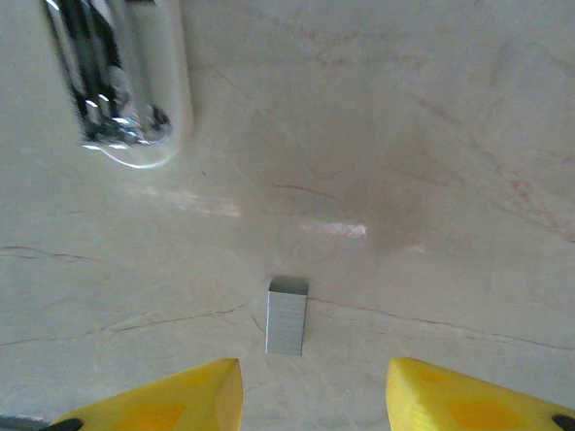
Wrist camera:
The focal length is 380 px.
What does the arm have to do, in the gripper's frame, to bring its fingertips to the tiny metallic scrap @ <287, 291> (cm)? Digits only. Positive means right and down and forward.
-1, 0, 3
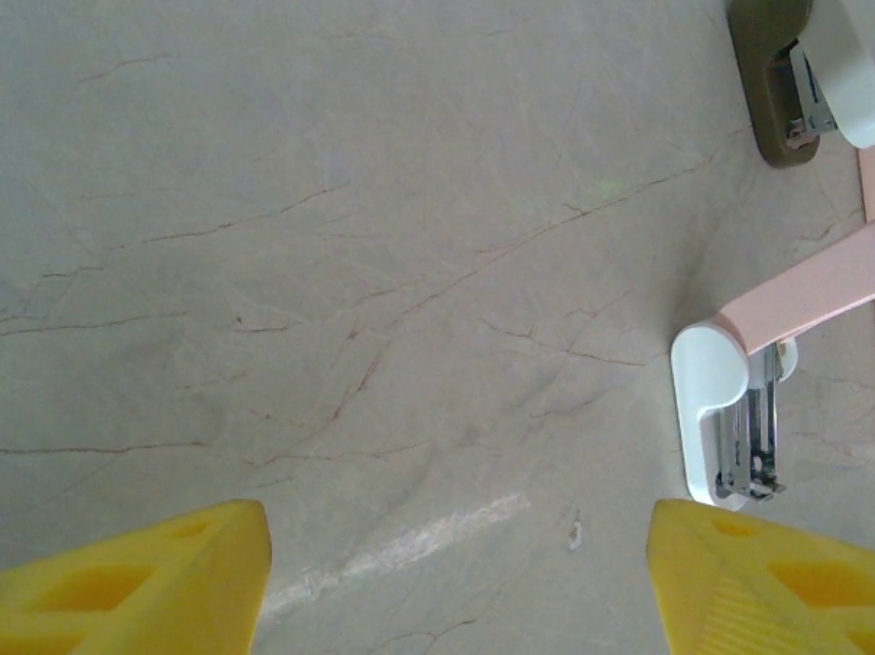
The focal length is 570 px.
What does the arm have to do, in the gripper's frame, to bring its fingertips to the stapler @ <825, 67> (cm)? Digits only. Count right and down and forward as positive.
12, -7, 12
